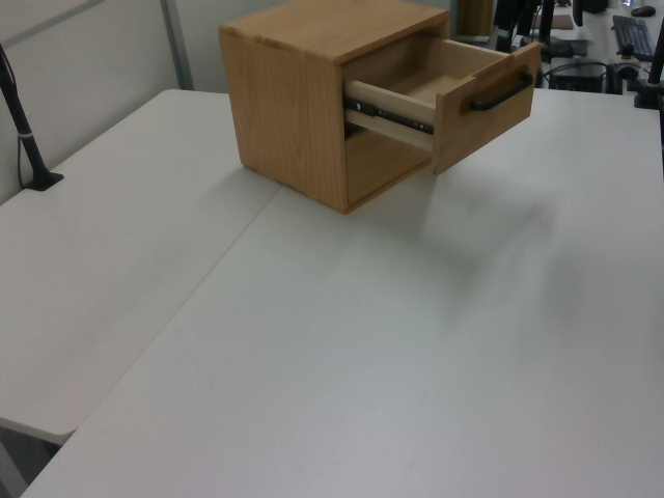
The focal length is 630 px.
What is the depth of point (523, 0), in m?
0.958
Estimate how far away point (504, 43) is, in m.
0.982
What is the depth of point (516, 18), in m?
0.963
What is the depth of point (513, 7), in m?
0.935
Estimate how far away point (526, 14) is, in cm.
103.9
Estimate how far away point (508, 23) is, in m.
0.944
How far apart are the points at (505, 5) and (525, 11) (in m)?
0.122
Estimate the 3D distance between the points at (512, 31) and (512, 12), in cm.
3.9
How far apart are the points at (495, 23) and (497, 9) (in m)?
0.019
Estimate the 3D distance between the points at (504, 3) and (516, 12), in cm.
3.4
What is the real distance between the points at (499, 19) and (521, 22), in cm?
11.9
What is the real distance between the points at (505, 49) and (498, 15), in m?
0.060
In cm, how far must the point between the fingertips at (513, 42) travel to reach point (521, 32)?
4.4
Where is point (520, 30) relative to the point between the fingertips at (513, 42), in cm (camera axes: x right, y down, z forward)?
2.0, -2.8, 2.8
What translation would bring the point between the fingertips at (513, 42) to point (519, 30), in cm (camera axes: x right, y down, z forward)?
1.9, -2.8, 2.9
